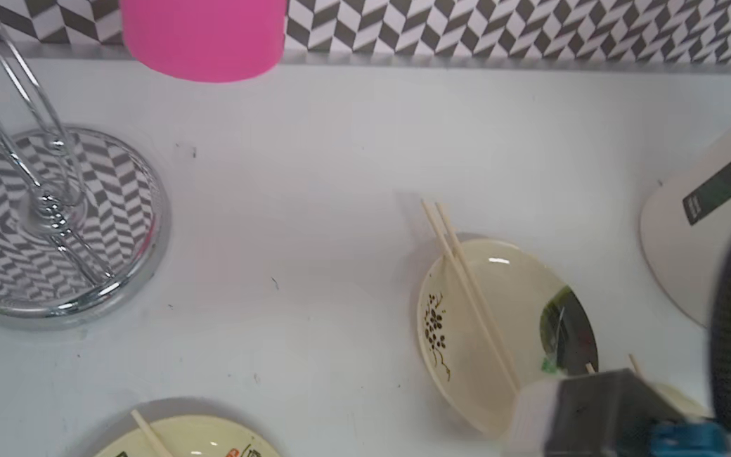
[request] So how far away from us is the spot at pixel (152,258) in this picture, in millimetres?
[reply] 337 millimetres
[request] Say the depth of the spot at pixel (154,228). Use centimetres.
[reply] 34.2 centimetres
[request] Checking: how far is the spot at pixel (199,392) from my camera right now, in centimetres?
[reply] 31.6 centimetres
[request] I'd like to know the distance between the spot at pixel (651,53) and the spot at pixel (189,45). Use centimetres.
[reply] 62.5 centimetres
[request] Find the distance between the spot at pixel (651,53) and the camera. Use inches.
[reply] 25.0 inches
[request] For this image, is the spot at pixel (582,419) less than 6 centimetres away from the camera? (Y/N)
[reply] N
